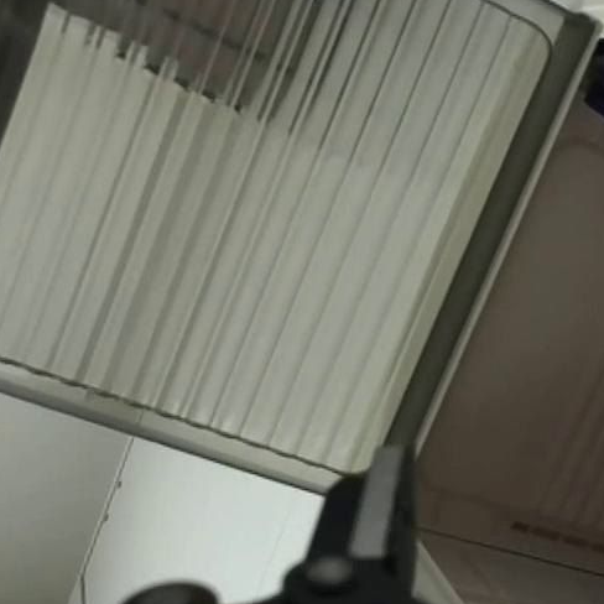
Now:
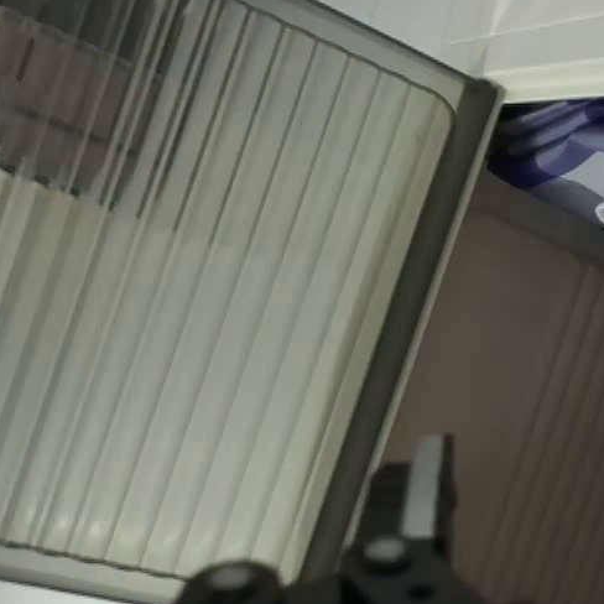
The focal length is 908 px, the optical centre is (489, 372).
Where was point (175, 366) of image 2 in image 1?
[283, 265]
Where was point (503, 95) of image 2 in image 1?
[599, 30]
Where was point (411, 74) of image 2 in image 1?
[512, 6]
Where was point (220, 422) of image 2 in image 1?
[319, 318]
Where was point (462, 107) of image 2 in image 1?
[559, 40]
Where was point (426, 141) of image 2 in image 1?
[525, 70]
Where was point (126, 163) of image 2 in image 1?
[253, 66]
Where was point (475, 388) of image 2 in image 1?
[561, 311]
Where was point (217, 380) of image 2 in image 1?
[318, 280]
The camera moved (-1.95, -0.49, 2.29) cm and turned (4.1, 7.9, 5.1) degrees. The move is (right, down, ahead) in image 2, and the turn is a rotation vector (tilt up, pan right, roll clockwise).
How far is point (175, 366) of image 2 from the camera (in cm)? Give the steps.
Match in image 1: (283, 265)
Lens distortion: small
With the camera's turn undone = (283, 265) rotated by (-4.1, -7.9, -5.1) degrees = (142, 352)
Shift in x = 142 − 175 = -33 px
Pixels from centre = 142 − 489 = -347 px
Depth = (focal length × move right − pixels from centre × move ahead) ÷ shift = (908 × (-1.95) − (-347) × 2.29) ÷ (-33) = (-1770.6 − (-794.63)) ÷ (-33) = -975.97 ÷ (-33) = 29.6 cm
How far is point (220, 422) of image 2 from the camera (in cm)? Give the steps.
Match in image 1: (319, 318)
Lens distortion: small
With the camera's turn undone = (319, 318) rotated by (-4.1, -7.9, -5.1) degrees = (184, 404)
Shift in x = 184 − 220 = -36 px
Pixels from centre = 184 − 489 = -305 px
Depth = (focal length × move right − pixels from centre × move ahead) ÷ shift = (908 × (-1.95) − (-305) × 2.29) ÷ (-36) = (-1770.6 − (-698.45)) ÷ (-36) = -1072.15 ÷ (-36) = 29.8 cm
